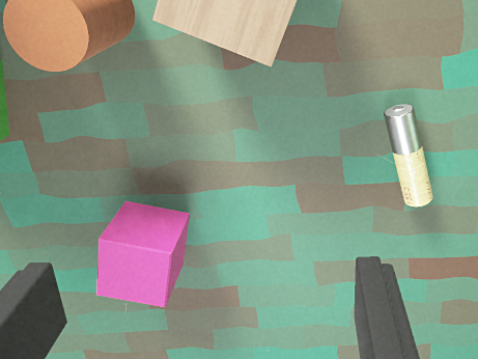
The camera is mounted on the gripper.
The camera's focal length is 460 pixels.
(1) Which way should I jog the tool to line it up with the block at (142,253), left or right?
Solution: Left.
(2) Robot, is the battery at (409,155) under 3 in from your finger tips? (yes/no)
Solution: No.
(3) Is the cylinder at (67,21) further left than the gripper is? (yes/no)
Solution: Yes.
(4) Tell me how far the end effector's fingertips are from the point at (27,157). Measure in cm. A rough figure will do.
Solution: 19 cm.
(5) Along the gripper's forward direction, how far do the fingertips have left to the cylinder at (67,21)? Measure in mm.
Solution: 93 mm.
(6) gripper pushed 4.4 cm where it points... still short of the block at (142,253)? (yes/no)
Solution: Yes.
